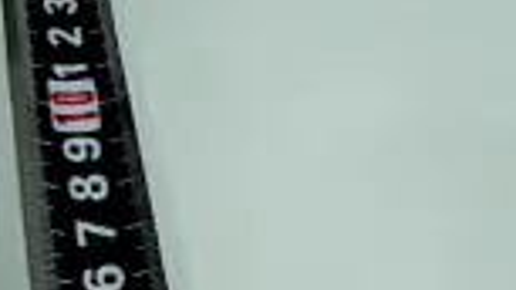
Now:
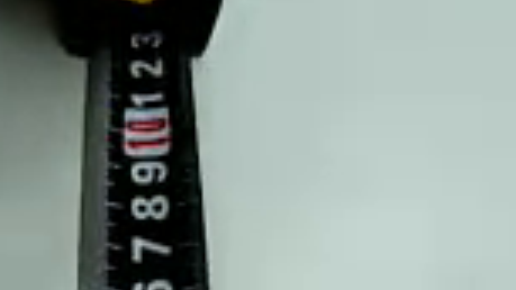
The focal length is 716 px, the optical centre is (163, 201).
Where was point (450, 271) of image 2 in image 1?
[338, 0]
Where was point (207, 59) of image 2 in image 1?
out of view
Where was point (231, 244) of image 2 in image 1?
[138, 5]
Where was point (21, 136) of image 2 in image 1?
out of view
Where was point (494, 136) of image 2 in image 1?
out of view
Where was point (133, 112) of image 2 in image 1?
out of view
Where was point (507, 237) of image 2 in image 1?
out of view
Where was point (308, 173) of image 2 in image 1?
out of view
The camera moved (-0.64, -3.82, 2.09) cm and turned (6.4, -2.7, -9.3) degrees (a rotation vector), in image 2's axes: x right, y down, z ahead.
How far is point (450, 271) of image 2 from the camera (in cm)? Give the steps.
Same point in image 1: (338, 0)
Lens distortion: too large to triangulate
Depth by eye ≈ 15.0 cm
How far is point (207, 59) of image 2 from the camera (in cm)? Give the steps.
Same point in image 1: out of view, so can't triangulate
Depth by eye ≈ 18.6 cm
